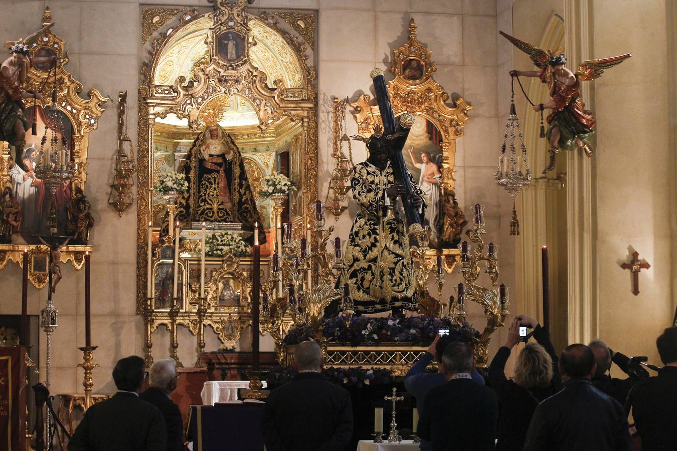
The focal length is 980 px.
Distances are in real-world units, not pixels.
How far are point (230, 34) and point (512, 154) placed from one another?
189 inches

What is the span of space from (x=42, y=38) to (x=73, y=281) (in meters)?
3.57

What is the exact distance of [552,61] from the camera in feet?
36.8

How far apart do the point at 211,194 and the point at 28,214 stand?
9.04 ft

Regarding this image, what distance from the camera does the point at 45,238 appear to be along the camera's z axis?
1407cm

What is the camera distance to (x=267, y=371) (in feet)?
33.6

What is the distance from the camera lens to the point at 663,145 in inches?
442

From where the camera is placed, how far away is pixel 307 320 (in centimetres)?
912

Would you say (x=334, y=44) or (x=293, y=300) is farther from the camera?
(x=334, y=44)

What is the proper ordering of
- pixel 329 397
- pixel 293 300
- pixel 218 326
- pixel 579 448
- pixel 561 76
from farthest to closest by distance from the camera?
pixel 218 326
pixel 561 76
pixel 293 300
pixel 329 397
pixel 579 448

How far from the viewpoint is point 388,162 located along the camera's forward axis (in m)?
10.5

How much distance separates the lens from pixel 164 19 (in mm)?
14859

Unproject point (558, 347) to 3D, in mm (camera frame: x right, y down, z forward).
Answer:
(3449, 1903, 15328)

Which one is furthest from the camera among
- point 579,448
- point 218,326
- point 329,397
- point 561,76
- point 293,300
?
point 218,326

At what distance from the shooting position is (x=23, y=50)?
40.8 feet

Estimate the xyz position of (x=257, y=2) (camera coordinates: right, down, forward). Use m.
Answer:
(-1.25, -3.46, 15.16)

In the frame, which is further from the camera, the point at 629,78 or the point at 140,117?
the point at 140,117

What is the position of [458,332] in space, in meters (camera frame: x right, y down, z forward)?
(1.10, 0.98, 8.96)

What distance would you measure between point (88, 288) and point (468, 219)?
6023mm

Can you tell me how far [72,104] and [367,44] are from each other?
456cm

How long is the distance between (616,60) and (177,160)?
7.23 m

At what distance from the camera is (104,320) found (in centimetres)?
1420

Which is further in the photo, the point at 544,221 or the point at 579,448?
the point at 544,221
